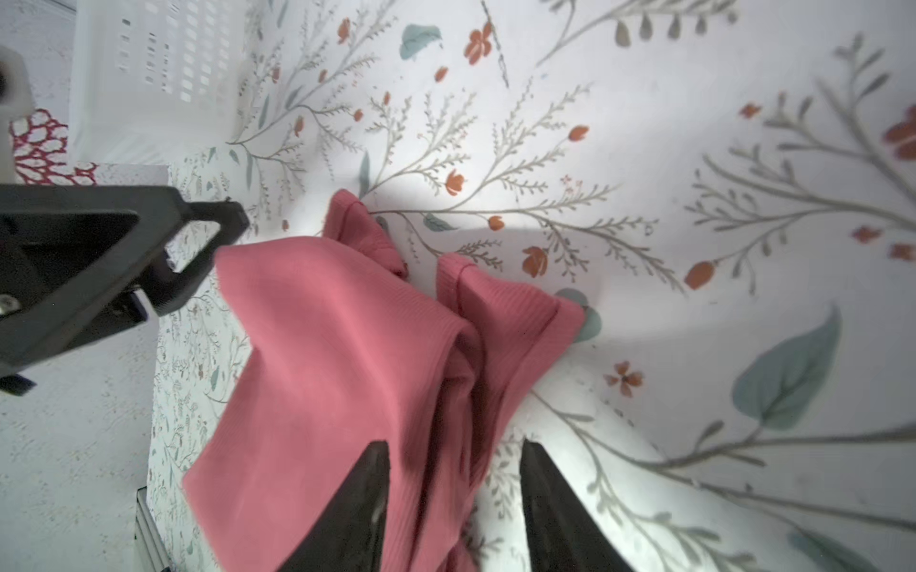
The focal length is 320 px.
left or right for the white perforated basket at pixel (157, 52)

left

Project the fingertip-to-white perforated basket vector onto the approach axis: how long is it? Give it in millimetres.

240

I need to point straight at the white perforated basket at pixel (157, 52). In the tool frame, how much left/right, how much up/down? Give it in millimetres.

231 left / 123 up

